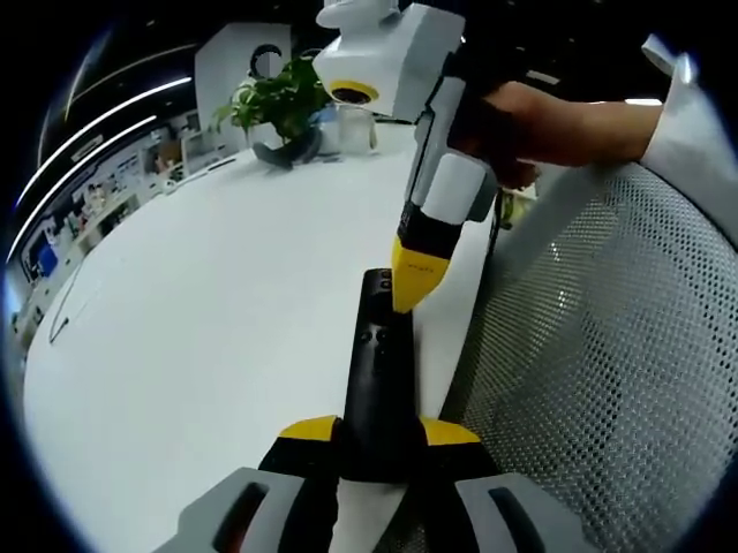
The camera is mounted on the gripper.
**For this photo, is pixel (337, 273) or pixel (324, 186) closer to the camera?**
Of pixel (337, 273) and pixel (324, 186), the camera is closer to pixel (337, 273).

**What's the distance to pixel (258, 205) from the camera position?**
Along the camera's viewing axis, pixel (258, 205) is 13 in out.

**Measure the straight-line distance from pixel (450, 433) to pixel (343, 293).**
The 3D distance between pixel (450, 433) and pixel (343, 293) comes to 5 in.

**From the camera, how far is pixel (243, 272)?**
The distance from the camera to pixel (243, 272) comes out to 8 in.

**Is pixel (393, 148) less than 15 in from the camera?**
no

